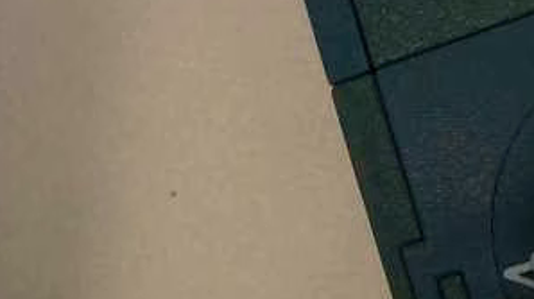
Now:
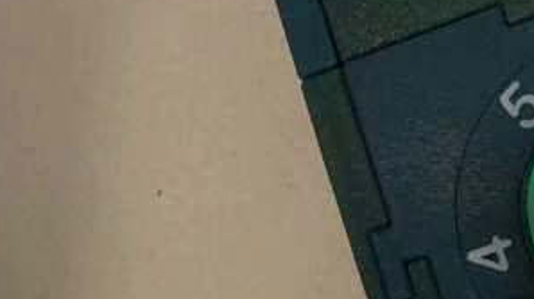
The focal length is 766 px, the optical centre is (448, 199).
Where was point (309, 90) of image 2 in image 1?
[339, 96]
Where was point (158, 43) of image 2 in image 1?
[174, 40]
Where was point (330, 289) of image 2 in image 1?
[348, 295]
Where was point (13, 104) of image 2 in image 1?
[24, 100]
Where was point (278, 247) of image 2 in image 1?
[295, 252]
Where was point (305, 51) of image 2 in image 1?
[336, 55]
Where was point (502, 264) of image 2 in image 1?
out of view
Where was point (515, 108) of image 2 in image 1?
out of view
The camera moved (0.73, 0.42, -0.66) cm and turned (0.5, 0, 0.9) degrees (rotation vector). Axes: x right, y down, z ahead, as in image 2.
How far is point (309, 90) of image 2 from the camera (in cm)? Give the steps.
Same point in image 1: (339, 96)
Lens distortion: small
Corrected for the turn = (339, 96) rotated by (-0.5, 0, -0.9) degrees = (338, 105)
Disparity in x = 338 − 309 = 29 px
Pixels from centre = 338 − 448 = -110 px
Depth = (focal length × move right − pixels from centre × move ahead) ÷ disparity = (766 × 0.73 − (-110) × (-0.66)) ÷ 29 = (559.18 − 72.6) ÷ 29 = 486.58 ÷ 29 = 16.8 cm
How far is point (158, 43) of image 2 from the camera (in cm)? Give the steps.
Same point in image 1: (174, 40)
Lens distortion: small
Corrected for the turn = (174, 40) rotated by (-0.5, 0, -0.9) degrees = (172, 51)
Disparity in x = 172 − 158 = 14 px
Pixels from centre = 172 − 448 = -276 px
Depth = (focal length × move right − pixels from centre × move ahead) ÷ disparity = (766 × 0.73 − (-276) × (-0.66)) ÷ 14 = (559.18 − 182.16) ÷ 14 = 377.02 ÷ 14 = 26.9 cm
